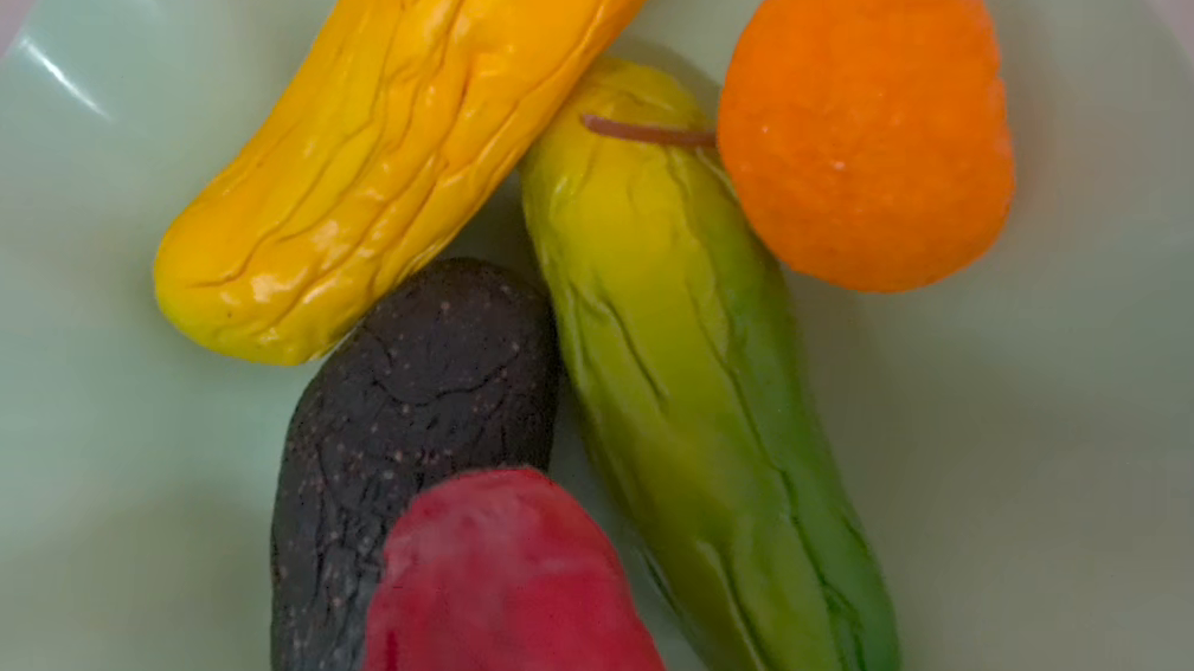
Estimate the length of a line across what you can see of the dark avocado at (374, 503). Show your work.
True span ≈ 8.0 cm
Edges: (271, 658), (524, 280)
Apparent span = sqrt((524 - 271)^2 + (658 - 280)^2) = 455 px
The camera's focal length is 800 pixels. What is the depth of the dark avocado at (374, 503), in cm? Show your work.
Distance = focal length * true span / apparent span = 800 * 8.0 / 455 = 14.1 cm
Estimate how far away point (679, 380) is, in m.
0.132
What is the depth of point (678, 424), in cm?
13.1
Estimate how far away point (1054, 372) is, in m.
0.124
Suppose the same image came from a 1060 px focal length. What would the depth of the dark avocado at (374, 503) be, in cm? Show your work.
Distance = focal length * true span / apparent span = 1060 * 8.0 / 455 = 18.6 cm
